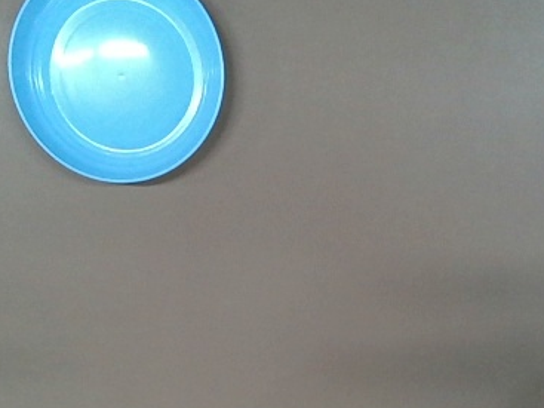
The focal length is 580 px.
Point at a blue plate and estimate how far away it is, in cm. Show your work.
Pixel: (116, 58)
Endpoints: (9, 69), (223, 69)
Size in the image = 223 - 9 = 214 px
Physical size ≈ 19.9 cm
Distance = focal length · physical size / size in the image = 580 · 19.9 / 214 = 53.9 cm
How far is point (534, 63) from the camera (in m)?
0.544
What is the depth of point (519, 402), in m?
0.633
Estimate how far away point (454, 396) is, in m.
0.632
